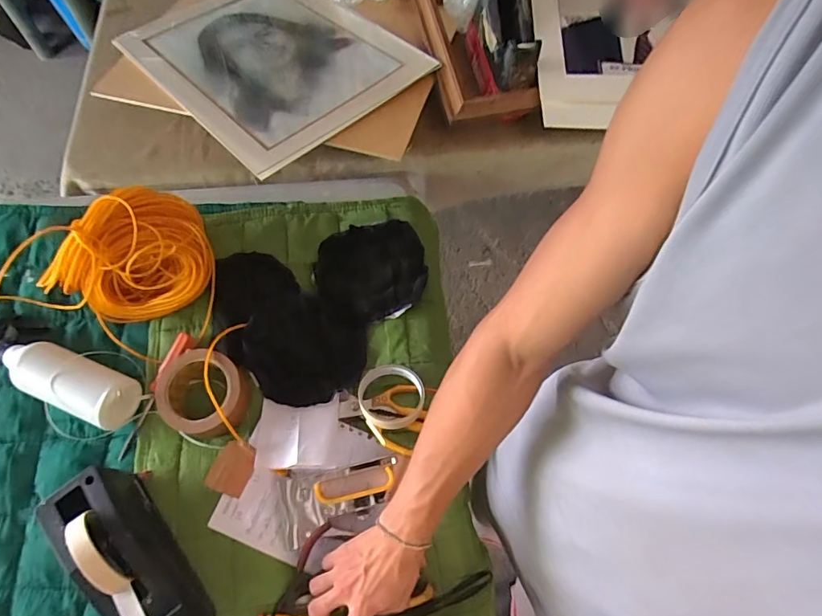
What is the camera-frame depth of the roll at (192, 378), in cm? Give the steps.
Edge pixels: (154, 393), (250, 393)
Physical span across the line of sight ≈ 12.2 cm
Span in pixels = 250 - 154 = 96 px
Focal length ≈ 470 px
Distance = focal length × physical span / span in pixels = 470 × 12.2 / 96 = 59.7 cm
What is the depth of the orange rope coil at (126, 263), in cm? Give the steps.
Edge pixels: (43, 273), (213, 273)
Physical span across the line of sight ≈ 23.3 cm
Span in pixels = 213 - 43 = 170 px
Distance = focal length × physical span / span in pixels = 470 × 23.3 / 170 = 64.4 cm
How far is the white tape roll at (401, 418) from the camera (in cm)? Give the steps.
Edge pixels: (357, 397), (425, 397)
Physical span across the line of sight ≈ 8.8 cm
Span in pixels = 425 - 357 = 68 px
Distance = focal length × physical span / span in pixels = 470 × 8.8 / 68 = 60.8 cm
